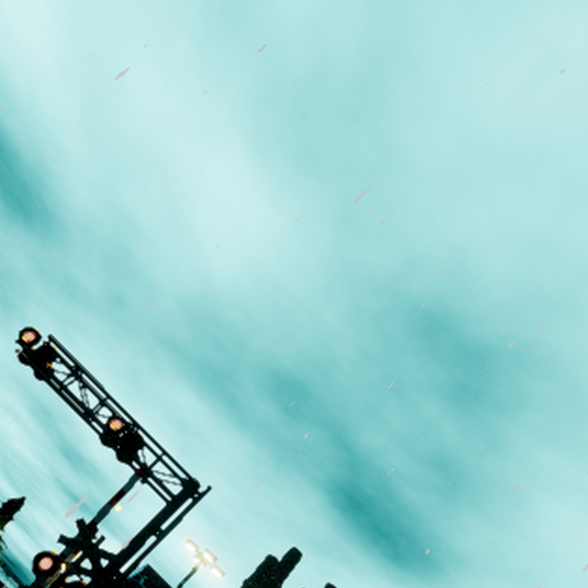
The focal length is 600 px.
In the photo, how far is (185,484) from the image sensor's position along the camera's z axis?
2049 cm

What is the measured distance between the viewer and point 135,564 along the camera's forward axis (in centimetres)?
1774

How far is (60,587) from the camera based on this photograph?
16367 millimetres

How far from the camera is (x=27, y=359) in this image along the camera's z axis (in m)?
20.5

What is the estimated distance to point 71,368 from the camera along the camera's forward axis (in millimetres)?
20992
